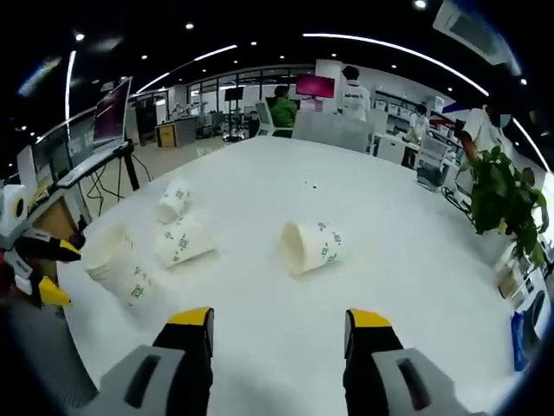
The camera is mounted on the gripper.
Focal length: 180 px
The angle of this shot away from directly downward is 57°.
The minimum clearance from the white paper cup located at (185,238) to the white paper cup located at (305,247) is 3.8 in.
